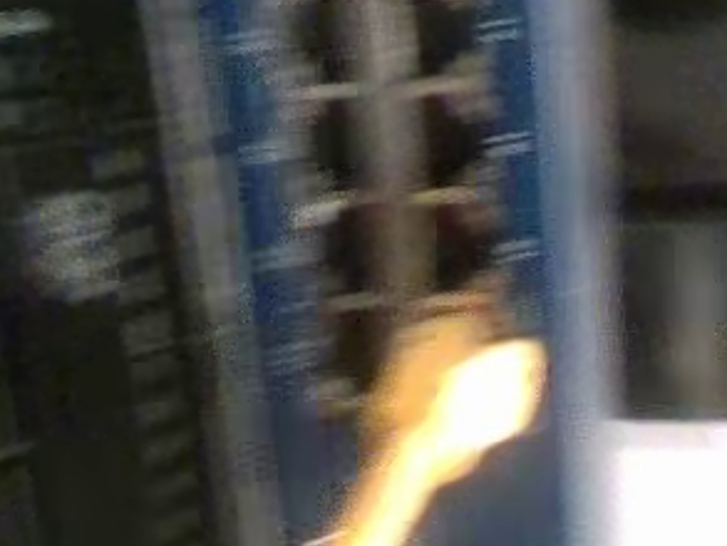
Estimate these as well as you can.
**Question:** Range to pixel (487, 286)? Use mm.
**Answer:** 200 millimetres

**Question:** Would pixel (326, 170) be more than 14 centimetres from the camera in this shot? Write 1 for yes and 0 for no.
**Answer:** 1

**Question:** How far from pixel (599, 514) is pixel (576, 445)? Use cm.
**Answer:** 1.3 centimetres

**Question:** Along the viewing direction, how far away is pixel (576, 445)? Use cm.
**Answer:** 20.3 centimetres

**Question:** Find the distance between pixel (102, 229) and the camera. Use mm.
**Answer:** 195 millimetres

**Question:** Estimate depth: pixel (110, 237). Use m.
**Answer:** 0.195 metres

